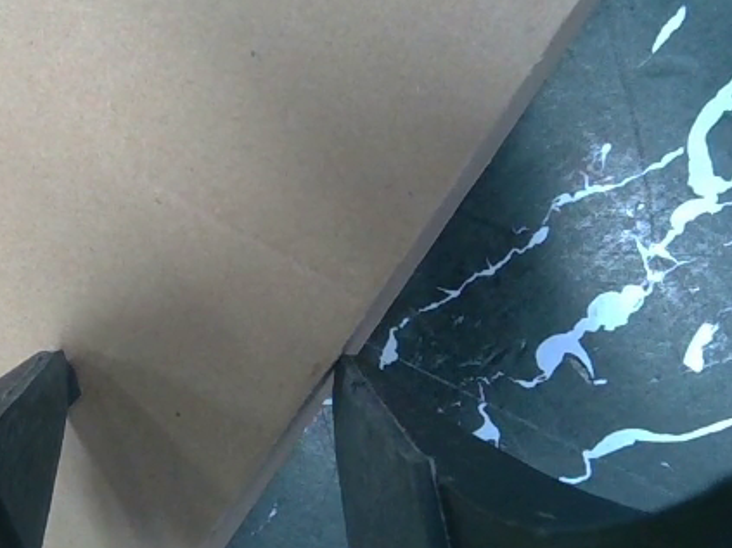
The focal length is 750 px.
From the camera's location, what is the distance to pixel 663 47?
0.172 metres

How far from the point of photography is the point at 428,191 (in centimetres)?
12.3

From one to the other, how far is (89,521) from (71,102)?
0.266ft

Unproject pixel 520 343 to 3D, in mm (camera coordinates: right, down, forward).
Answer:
(35, 17, 186)

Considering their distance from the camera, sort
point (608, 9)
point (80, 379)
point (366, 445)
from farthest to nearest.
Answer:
point (608, 9) > point (80, 379) > point (366, 445)

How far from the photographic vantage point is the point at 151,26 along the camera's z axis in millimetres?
124

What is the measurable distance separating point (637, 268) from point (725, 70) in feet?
0.147

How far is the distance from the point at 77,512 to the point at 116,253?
5.3 cm

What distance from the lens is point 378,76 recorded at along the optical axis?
0.120m

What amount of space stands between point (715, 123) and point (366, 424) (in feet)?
0.355

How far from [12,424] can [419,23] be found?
85mm

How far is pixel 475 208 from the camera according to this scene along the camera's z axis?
0.601ft

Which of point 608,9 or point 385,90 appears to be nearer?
point 385,90

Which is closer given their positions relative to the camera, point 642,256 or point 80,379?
point 80,379

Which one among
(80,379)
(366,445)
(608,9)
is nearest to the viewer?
(366,445)

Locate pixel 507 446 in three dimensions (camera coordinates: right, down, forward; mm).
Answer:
(34, 42, 191)

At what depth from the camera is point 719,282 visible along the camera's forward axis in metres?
0.178

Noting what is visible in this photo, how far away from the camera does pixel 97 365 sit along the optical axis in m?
0.136

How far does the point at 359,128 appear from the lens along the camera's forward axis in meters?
0.122

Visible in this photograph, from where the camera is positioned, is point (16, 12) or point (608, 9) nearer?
point (16, 12)

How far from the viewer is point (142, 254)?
0.429 ft

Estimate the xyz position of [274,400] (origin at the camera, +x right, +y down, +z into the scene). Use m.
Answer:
(-0.016, 0.022, 0.132)
